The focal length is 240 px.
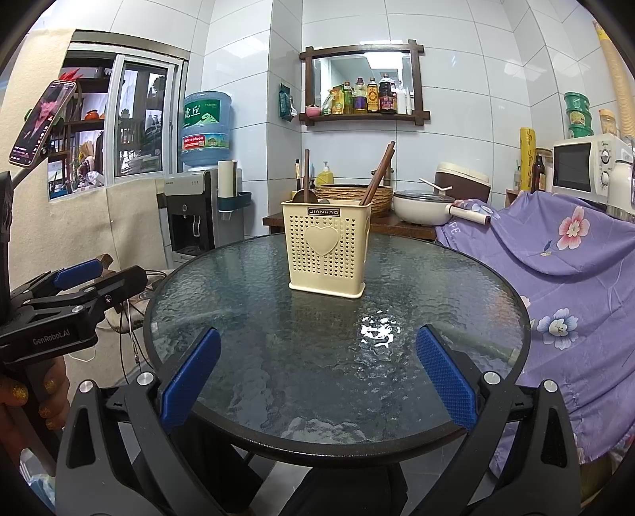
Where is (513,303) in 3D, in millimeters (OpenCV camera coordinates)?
(374, 91, 347)

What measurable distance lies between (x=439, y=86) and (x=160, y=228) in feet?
5.746

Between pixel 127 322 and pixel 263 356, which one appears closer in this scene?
pixel 263 356

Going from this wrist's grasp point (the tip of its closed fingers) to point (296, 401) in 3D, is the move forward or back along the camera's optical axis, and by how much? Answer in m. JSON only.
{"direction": "forward", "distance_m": 0.079}

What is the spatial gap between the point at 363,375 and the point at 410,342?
0.292 ft

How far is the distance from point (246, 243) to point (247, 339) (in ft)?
1.570

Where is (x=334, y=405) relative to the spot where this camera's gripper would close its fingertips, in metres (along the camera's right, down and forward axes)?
(0.016, 0.107, 0.074)

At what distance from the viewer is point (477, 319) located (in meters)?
0.321

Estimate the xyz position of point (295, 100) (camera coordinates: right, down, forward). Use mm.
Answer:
(-132, -949, 1269)

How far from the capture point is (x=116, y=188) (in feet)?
2.656

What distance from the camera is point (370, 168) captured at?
4.426ft

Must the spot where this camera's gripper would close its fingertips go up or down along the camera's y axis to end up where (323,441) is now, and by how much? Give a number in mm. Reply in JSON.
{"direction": "down", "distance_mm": 121}

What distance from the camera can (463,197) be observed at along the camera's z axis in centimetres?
98.5

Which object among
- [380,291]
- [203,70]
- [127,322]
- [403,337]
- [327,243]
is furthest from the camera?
[203,70]

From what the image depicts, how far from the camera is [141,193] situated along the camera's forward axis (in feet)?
3.141

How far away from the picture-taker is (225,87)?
1.072 metres

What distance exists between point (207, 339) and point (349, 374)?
0.194 m

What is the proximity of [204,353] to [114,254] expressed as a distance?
45.71 inches

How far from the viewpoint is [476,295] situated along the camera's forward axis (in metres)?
0.393

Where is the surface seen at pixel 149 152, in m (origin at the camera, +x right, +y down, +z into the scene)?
(-0.912, -0.565, 1.011)

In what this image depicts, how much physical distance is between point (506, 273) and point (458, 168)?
61.3cm

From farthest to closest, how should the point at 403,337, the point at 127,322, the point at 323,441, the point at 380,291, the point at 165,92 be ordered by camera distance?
the point at 165,92 → the point at 127,322 → the point at 380,291 → the point at 403,337 → the point at 323,441

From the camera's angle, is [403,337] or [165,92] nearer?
[403,337]

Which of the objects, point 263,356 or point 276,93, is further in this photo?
point 276,93

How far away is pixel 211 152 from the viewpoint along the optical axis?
1.026 metres

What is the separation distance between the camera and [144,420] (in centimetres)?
4.6

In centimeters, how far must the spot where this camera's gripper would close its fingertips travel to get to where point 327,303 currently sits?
26.9
